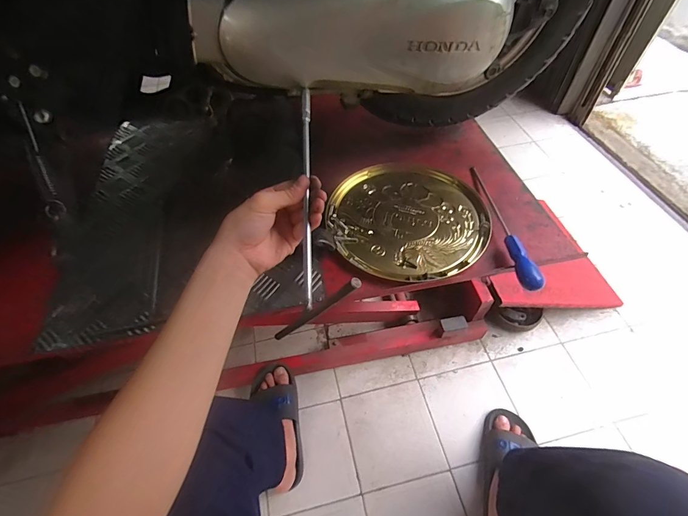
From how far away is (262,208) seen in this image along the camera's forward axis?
34.4 centimetres

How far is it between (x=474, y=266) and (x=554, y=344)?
22.36 inches

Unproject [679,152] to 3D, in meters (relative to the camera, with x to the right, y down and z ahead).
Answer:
(1.260, -0.400, 1.336)

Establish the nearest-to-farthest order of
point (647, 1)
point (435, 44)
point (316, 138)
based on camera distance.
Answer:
1. point (435, 44)
2. point (316, 138)
3. point (647, 1)

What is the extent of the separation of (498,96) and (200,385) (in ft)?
2.074

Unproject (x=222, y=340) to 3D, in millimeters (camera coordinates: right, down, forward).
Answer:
(-121, 81, 343)

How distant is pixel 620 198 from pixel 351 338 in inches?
39.49

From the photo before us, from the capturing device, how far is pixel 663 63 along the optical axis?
170.3cm

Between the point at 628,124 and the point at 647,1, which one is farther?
the point at 628,124

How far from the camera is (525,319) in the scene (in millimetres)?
930

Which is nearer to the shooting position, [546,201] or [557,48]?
[557,48]

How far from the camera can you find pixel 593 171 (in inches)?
48.50

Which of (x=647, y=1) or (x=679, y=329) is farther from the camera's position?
(x=647, y=1)

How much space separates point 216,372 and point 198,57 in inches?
12.83

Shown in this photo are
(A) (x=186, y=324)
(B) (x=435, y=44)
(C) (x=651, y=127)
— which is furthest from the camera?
(C) (x=651, y=127)

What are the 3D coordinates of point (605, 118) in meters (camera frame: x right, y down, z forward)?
(1.078, -0.579, 1.454)

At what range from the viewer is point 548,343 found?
914mm

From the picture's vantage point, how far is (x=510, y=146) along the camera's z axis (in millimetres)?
1345

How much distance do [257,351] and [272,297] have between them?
477mm

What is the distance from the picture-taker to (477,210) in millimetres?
574

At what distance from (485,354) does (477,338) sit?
0.045 meters

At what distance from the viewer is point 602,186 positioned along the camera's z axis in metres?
1.192

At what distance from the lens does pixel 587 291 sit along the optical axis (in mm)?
942
